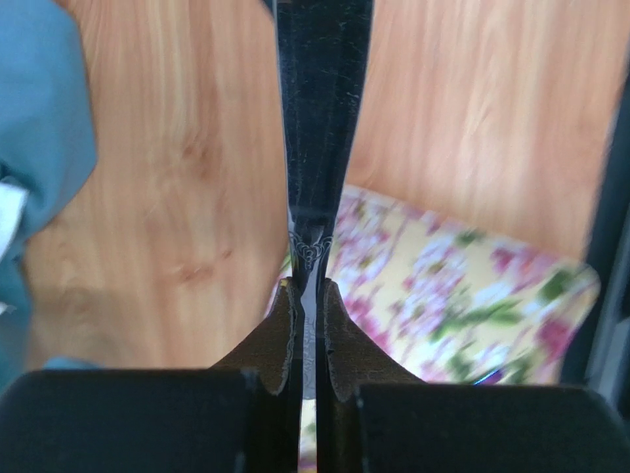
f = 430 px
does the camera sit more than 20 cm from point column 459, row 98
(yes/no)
yes
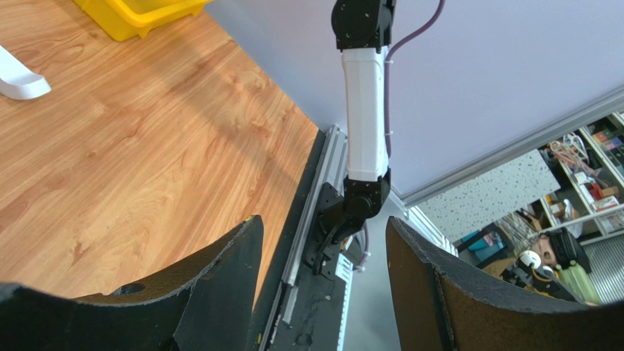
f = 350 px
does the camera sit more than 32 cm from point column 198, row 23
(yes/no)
yes
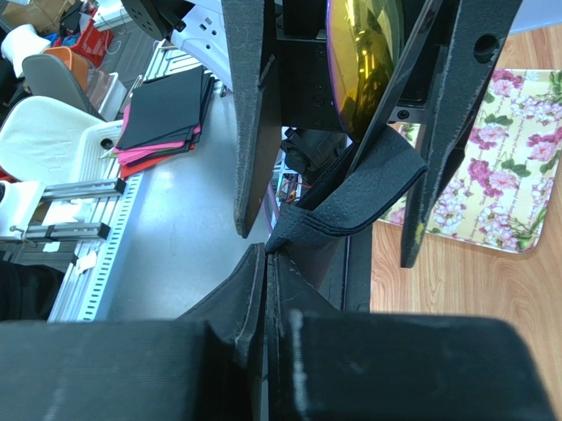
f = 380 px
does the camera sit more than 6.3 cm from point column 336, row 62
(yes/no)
yes
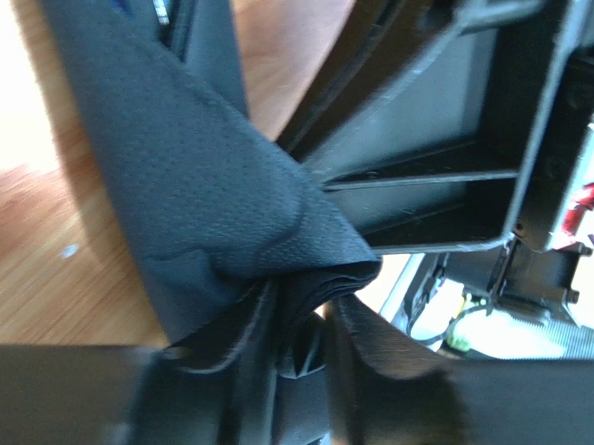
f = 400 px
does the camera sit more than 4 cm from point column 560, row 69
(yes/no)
yes
